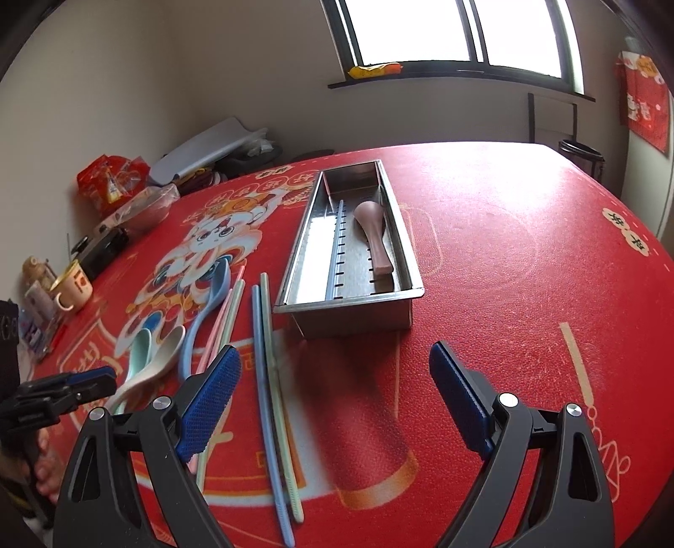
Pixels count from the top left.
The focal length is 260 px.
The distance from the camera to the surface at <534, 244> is 20.6 centimeters.
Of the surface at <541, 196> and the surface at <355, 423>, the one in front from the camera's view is the surface at <355, 423>.
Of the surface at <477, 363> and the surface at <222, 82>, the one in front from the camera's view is the surface at <477, 363>.
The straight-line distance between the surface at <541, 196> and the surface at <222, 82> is 149.1 centimeters.
